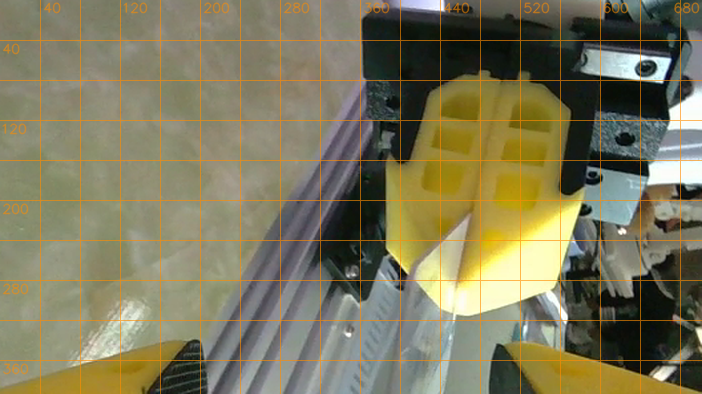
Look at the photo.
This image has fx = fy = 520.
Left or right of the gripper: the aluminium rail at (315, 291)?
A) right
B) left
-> B
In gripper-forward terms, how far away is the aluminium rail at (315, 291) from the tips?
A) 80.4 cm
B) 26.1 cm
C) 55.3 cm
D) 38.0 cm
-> B
